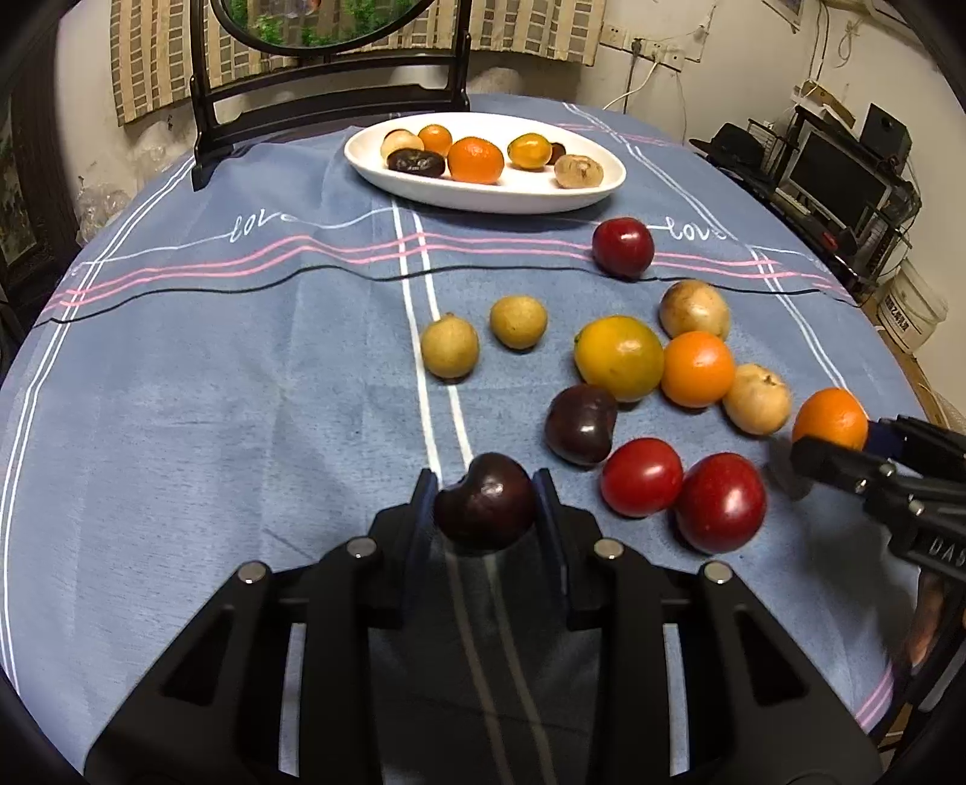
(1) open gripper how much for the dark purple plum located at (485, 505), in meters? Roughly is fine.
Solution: Roughly 0.03 meters
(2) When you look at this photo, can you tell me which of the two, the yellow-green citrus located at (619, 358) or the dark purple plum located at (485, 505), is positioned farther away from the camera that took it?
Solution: The yellow-green citrus
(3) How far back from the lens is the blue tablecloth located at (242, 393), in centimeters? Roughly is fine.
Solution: Roughly 14 centimeters
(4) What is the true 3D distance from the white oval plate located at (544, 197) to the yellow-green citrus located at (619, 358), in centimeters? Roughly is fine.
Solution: Roughly 14 centimeters
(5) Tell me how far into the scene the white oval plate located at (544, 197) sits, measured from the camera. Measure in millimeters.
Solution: Roughly 222 millimeters
